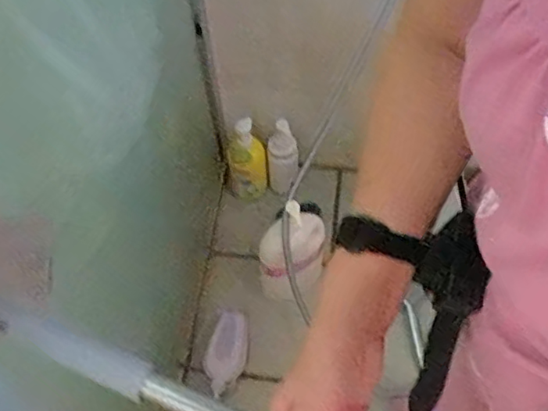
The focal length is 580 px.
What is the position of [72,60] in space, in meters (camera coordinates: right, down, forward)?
(-0.243, -0.174, 0.713)

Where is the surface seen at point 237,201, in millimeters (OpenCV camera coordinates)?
(-89, -10, 1415)

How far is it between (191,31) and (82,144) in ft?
1.346

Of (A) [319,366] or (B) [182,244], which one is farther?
(B) [182,244]

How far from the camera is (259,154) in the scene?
139.7 cm

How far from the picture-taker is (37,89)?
668 mm

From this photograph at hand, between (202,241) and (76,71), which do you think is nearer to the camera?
(76,71)

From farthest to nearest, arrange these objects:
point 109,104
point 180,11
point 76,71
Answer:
1. point 180,11
2. point 109,104
3. point 76,71

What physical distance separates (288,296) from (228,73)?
54.0 centimetres

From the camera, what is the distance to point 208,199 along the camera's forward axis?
1.358 m

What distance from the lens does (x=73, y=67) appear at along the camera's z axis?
28.35 inches

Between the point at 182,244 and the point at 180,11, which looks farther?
the point at 182,244

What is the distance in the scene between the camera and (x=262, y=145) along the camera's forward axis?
4.595 ft

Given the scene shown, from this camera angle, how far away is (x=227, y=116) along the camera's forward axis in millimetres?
1338

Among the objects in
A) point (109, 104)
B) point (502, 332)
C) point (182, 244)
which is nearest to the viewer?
point (502, 332)

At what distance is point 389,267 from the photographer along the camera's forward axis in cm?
40.9

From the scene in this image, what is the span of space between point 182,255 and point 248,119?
352 mm

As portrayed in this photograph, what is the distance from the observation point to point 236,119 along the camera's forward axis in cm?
135.0

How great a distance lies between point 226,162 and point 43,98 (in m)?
0.702

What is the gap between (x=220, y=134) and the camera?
53.01 inches

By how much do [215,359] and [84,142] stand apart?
1.881ft

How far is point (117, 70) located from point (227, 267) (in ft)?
2.291

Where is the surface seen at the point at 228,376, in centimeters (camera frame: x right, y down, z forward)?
(-9.6, 36.0, 120.5)
